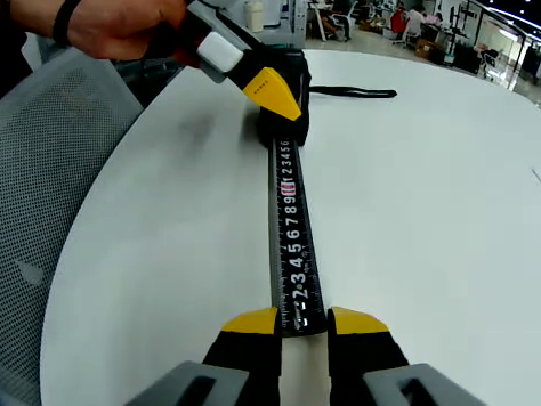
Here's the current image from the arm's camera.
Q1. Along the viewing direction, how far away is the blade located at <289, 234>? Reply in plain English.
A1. Somewhere near 149mm.

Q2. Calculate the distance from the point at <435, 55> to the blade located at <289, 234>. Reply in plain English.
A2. roughly 4956mm

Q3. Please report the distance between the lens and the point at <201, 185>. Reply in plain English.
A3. Close to 206mm.

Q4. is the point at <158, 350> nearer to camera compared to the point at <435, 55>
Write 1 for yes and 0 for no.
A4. 1

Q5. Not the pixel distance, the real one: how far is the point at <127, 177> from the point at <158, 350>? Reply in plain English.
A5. About 174mm.

